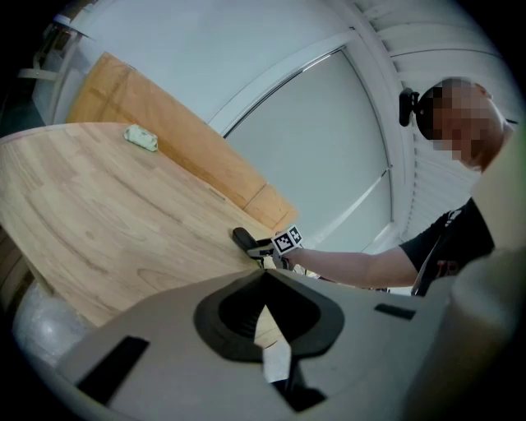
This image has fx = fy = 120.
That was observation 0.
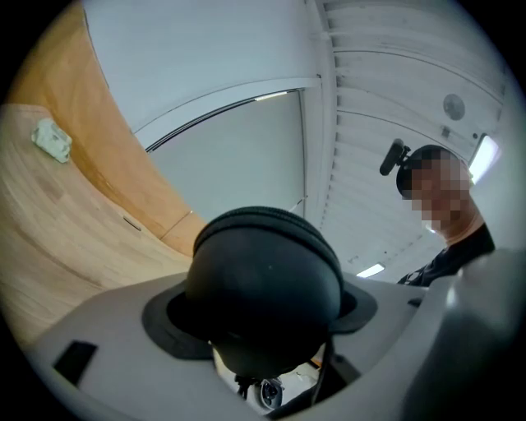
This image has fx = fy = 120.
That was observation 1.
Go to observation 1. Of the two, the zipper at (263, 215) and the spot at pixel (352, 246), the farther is the spot at pixel (352, 246).
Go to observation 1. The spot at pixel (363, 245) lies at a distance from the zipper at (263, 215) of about 3396mm.
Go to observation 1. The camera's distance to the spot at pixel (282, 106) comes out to 1030mm.
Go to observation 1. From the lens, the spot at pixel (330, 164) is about 1787mm away.
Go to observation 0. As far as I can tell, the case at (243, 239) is 469mm from the camera.
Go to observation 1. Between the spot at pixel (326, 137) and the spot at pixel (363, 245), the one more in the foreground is the spot at pixel (326, 137).
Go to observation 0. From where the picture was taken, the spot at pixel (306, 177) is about 1154mm away.
